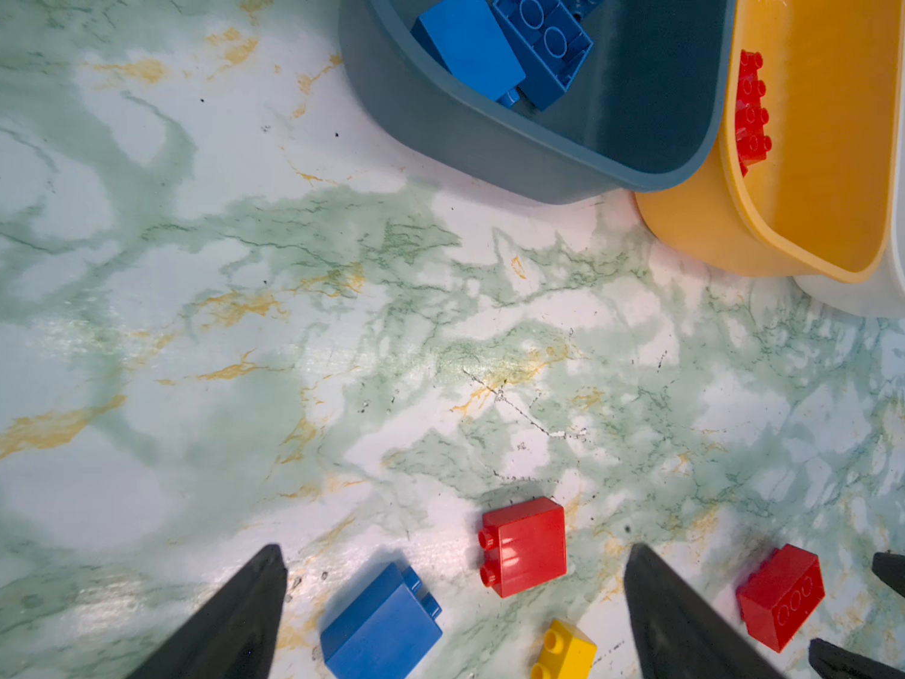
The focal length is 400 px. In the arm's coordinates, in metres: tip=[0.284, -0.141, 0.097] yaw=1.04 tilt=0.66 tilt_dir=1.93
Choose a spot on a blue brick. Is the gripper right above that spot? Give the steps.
Blue brick: at (382, 636)
Going straight down, the gripper lands at: (357, 468)
Offset right in the picture ≈ 0.007 m
Offset up in the picture ≈ -0.061 m
Picture right, in the arm's axes = (cos(yaw), sin(yaw)) = (cos(1.04), sin(1.04)) = (0.506, 0.862)
Picture up, in the arm's axes = (-sin(yaw), cos(yaw)) = (-0.862, 0.506)
Move = offset right × picture right + offset up × picture up = 0.007 × (0.506, 0.862) + (-0.061) × (-0.862, 0.506) = (0.056, -0.025) m
Goal = tip + move = (0.284, -0.141) + (0.056, -0.025) = (0.340, -0.166) m
Distance to move = √(0.056² + (-0.025)²) = 0.061 m
Lined up (within 0.02 m)? 0.061 ≥ 0.02, so no
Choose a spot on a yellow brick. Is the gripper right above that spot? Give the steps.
Yellow brick: at (561, 670)
Going straight down, the gripper lands at: (357, 468)
Offset right in the picture ≈ 0.097 m
Offset up in the picture ≈ -0.102 m
Picture right, in the arm's axes = (cos(yaw), sin(yaw)) = (cos(1.04), sin(1.04)) = (0.506, 0.862)
Picture up, in the arm's axes = (-sin(yaw), cos(yaw)) = (-0.862, 0.506)
Move = offset right × picture right + offset up × picture up = 0.097 × (0.506, 0.862) + (-0.102) × (-0.862, 0.506) = (0.137, 0.032) m
Goal = tip + move = (0.284, -0.141) + (0.137, 0.032) = (0.421, -0.109) m
Distance to move = √(0.137² + 0.032²) = 0.141 m
Lined up (within 0.02 m)? 0.141 ≥ 0.02, so no
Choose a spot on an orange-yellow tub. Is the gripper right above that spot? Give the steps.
Orange-yellow tub: at (801, 218)
Going straight down, the gripper lands at: (357, 468)
Offset right in the picture ≈ 0.296 m
Offset up in the picture ≈ 0.130 m
Picture right, in the arm's axes = (cos(yaw), sin(yaw)) = (cos(1.04), sin(1.04)) = (0.506, 0.862)
Picture up, in the arm's axes = (-sin(yaw), cos(yaw)) = (-0.862, 0.506)
Move = offset right × picture right + offset up × picture up = 0.296 × (0.506, 0.862) + 0.130 × (-0.862, 0.506) = (0.038, 0.321) m
Goal = tip + move = (0.284, -0.141) + (0.038, 0.321) = (0.322, 0.180) m
Distance to move = √(0.038² + 0.321²) = 0.323 m
Lined up (within 0.02 m)? 0.323 ≥ 0.02, so no
